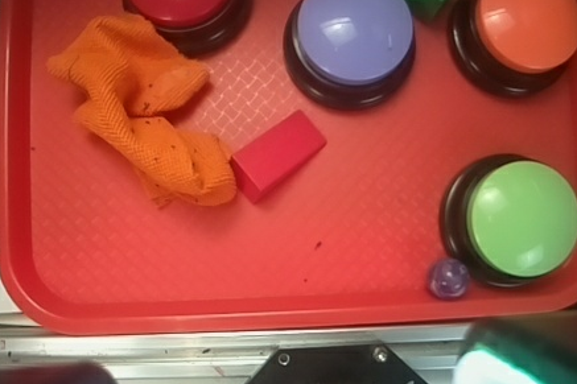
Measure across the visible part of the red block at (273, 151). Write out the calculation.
Physical span ≈ 3.1 cm
Edges: (260, 135), (291, 175)
Apparent span = sqrt((291 - 260)^2 + (175 - 135)^2) = 51 px
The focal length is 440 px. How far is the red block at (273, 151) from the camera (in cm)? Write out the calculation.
Depth = focal length * physical span / apparent span = 440 * 3.1 / 51 = 26.7 cm
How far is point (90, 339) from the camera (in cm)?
27.9
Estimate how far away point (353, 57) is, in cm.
25.5
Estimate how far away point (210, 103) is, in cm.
28.6
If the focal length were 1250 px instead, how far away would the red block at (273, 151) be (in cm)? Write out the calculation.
Depth = focal length * physical span / apparent span = 1250 * 3.1 / 51 = 76.0 cm
